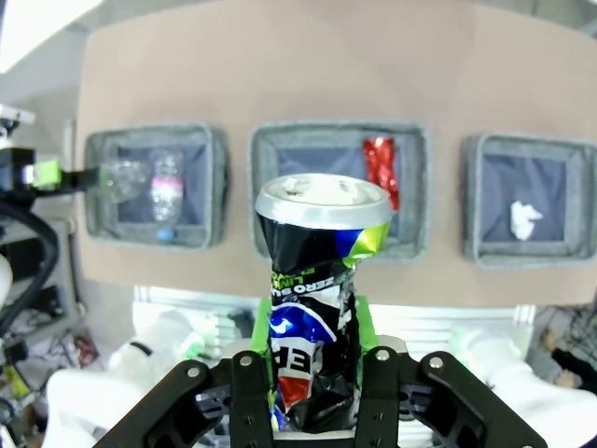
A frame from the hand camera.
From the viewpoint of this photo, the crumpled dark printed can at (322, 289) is 11.6 centimetres away.
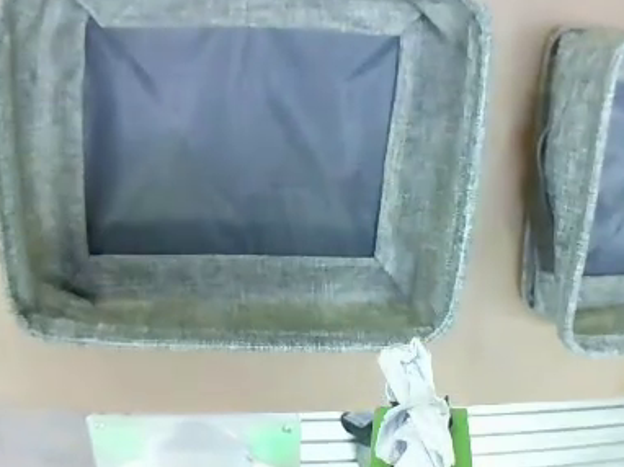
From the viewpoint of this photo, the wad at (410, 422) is 12.9 centimetres away.
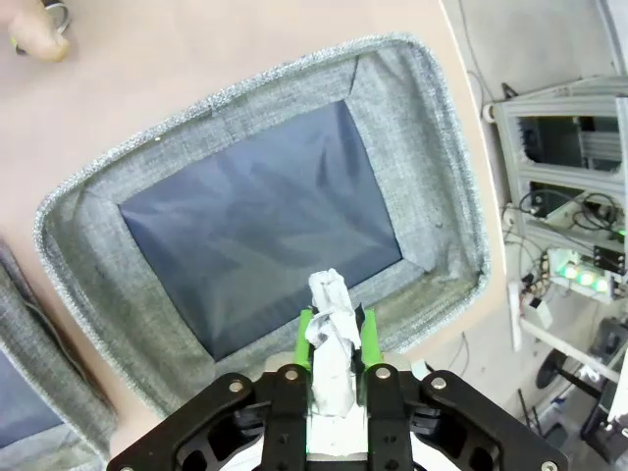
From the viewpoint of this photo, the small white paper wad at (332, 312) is 13.8 centimetres away.
